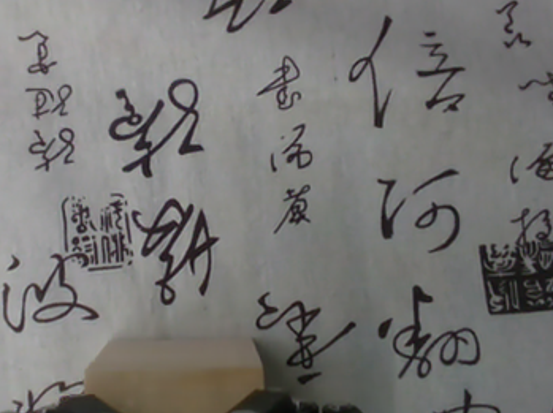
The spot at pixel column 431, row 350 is 0 mm above the table.
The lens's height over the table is 297 mm.
